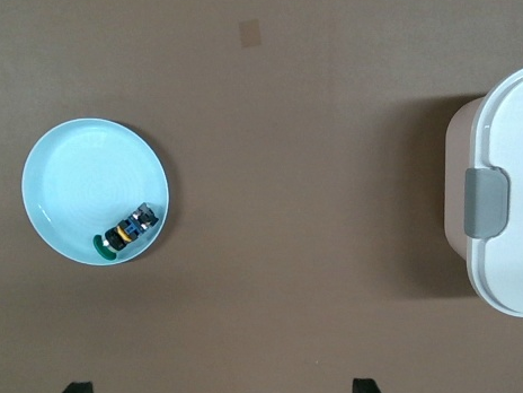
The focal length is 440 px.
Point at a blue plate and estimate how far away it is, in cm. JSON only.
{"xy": [90, 172], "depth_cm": 55.5}
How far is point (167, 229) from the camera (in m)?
0.569
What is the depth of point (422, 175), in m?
0.541
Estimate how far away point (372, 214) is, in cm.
55.4
